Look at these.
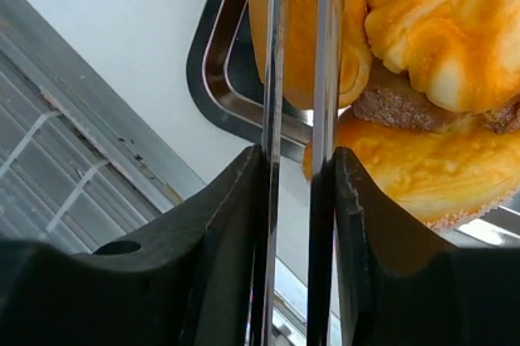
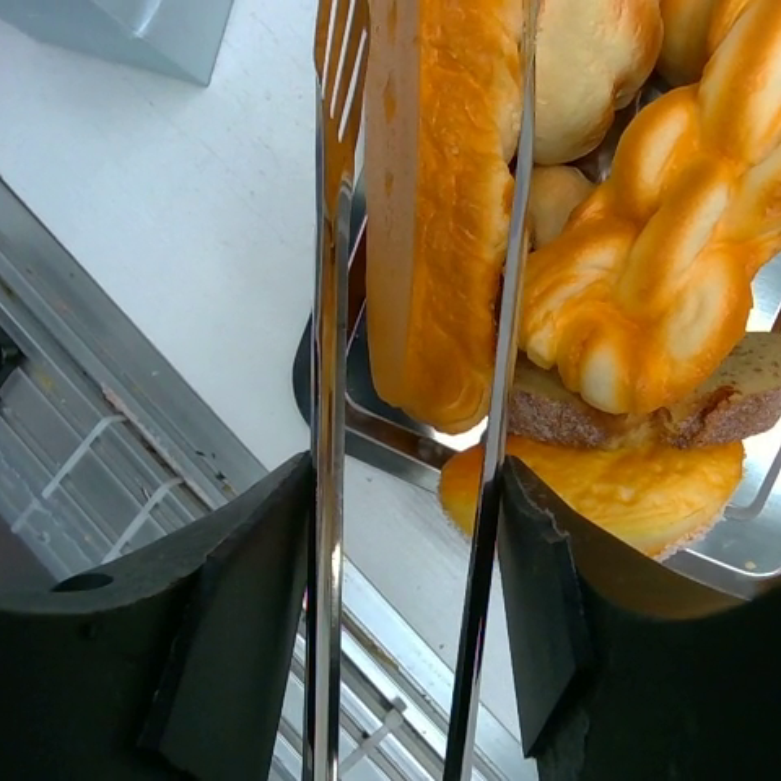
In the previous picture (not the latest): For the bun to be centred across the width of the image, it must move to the left.
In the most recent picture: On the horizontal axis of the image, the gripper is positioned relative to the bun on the left.
